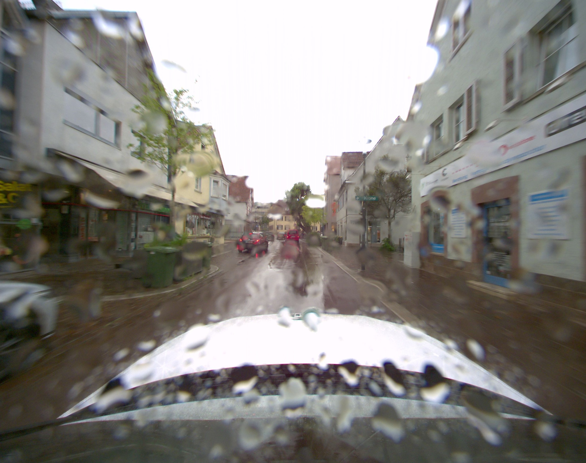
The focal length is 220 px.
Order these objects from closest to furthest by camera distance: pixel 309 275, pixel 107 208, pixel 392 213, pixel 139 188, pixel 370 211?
pixel 309 275 < pixel 139 188 < pixel 107 208 < pixel 370 211 < pixel 392 213

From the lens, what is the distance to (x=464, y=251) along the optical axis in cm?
630

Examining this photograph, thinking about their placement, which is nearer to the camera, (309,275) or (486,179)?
(486,179)

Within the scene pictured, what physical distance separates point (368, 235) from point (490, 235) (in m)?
12.6

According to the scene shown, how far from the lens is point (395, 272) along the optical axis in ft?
25.5

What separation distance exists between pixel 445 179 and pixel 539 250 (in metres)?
3.64

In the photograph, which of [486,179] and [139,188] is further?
[139,188]

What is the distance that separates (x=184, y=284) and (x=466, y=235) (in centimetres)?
823

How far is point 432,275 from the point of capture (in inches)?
298

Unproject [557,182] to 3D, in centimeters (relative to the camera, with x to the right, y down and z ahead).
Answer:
(466, -84, 393)

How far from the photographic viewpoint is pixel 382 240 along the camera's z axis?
67.9 feet

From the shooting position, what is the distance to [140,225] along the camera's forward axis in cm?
1155

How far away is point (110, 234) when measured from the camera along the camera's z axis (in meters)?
10.3

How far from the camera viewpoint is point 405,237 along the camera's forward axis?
31.2ft

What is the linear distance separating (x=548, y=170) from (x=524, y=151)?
0.66 metres

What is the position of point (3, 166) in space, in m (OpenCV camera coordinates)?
(-8.30, -1.79, 6.20)

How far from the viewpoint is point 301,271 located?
836 centimetres

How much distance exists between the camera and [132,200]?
1087cm

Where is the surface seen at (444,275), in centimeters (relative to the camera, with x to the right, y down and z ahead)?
(478, 146, 711)

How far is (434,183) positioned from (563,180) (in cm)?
415

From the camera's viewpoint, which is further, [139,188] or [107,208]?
[107,208]

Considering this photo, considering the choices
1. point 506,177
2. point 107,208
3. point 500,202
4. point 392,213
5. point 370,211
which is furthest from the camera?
point 392,213

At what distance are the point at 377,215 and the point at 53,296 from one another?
17255 millimetres
